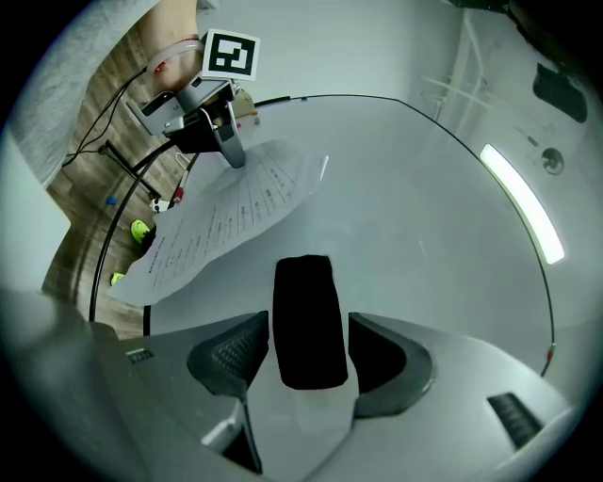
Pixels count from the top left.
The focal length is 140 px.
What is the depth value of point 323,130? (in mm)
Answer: From where the picture was taken, point 323,130 is about 292 mm away.
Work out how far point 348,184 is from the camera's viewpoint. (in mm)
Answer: From where the picture was taken, point 348,184 is about 195 mm away.
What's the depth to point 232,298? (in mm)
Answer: Point 232,298 sits 141 mm from the camera.
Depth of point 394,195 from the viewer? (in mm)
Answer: The camera sees point 394,195 at a depth of 182 mm.
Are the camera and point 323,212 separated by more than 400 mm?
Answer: no
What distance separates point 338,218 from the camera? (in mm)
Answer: The estimated depth of point 338,218 from the camera is 170 mm.
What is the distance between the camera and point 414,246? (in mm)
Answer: By my estimate, point 414,246 is 146 mm from the camera.
